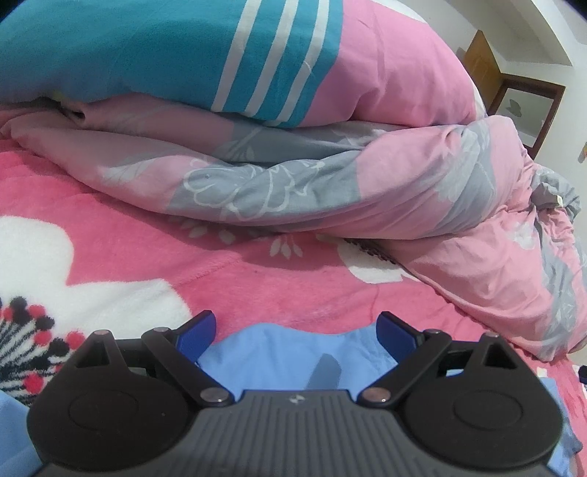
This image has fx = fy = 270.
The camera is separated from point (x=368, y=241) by 349 millimeters.
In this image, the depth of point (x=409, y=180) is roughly 207 millimeters.
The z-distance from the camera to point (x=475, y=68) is 1523 millimeters.
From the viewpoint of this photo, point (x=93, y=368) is 60 millimeters away.
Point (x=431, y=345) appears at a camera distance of 85 millimeters.
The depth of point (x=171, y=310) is 138 millimeters.
